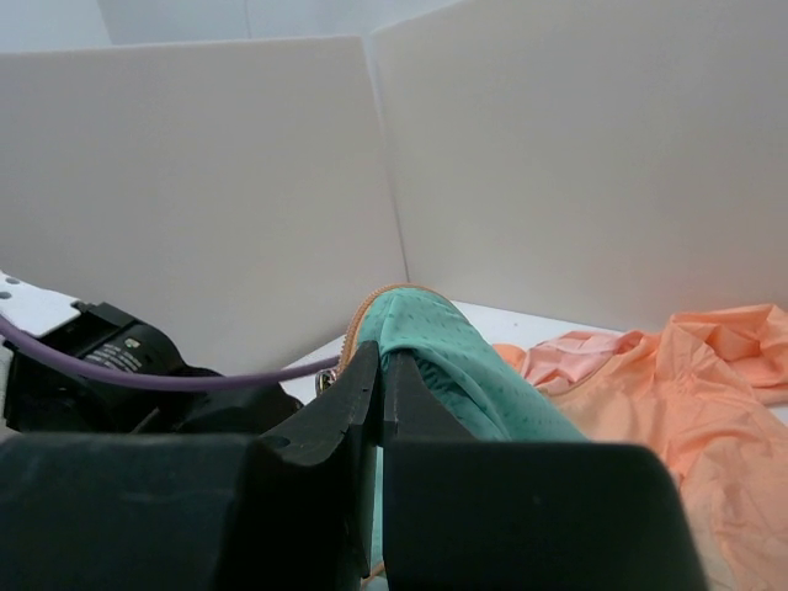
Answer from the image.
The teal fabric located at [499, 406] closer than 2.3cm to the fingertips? No
